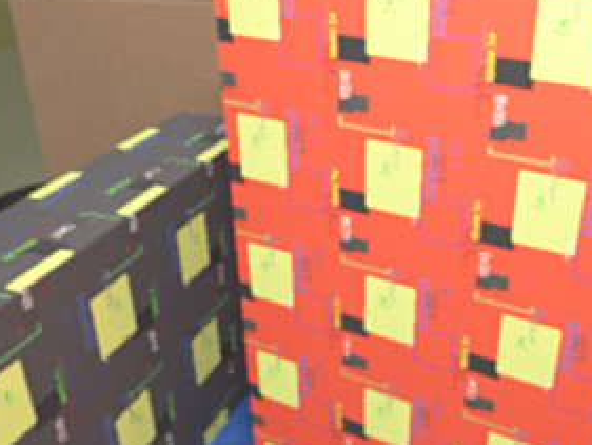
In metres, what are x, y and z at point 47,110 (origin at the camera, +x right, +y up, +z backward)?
(-0.189, 0.085, -0.600)

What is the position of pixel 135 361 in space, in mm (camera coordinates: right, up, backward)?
(-77, -68, -369)

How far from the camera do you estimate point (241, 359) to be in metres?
0.477

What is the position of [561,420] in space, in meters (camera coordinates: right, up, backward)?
(0.098, -0.073, -0.262)

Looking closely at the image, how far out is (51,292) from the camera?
307 mm

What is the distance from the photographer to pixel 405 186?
259mm

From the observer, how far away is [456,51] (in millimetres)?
229

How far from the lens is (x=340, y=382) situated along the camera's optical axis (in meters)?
0.318

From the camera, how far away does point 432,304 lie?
27.3cm

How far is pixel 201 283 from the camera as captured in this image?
0.415 meters

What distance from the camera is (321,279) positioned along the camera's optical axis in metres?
0.299

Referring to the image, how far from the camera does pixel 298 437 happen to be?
0.349 metres
